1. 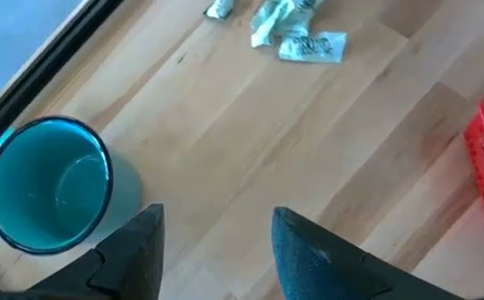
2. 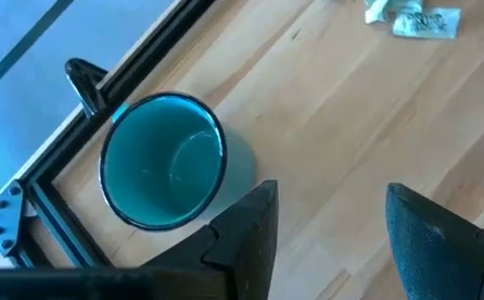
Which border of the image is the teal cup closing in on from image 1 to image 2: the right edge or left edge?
Right edge.
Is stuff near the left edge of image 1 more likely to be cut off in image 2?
No.
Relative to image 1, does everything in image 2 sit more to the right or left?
Right.
